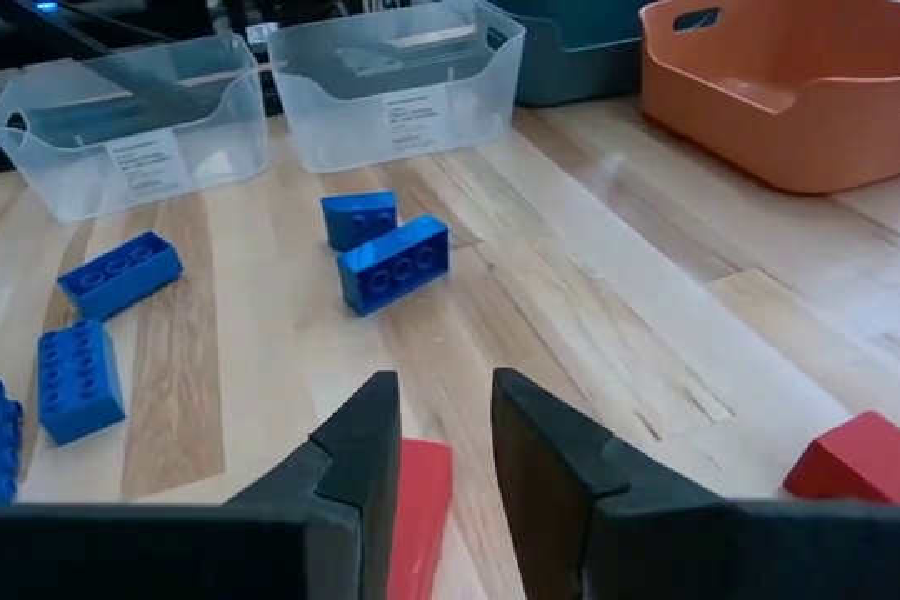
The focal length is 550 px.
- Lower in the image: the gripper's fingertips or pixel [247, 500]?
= pixel [247, 500]
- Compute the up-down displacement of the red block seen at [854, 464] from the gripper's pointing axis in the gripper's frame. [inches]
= 2.3 down
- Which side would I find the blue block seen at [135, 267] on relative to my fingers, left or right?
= left
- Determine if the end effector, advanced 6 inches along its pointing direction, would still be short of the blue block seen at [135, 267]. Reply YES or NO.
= YES
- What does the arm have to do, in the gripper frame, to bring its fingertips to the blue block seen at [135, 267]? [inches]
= 6.4 to the left, 1.5 down, 8.5 forward
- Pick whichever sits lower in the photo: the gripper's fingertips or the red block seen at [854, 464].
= the red block seen at [854, 464]
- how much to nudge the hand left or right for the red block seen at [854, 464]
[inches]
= 5.7 to the right
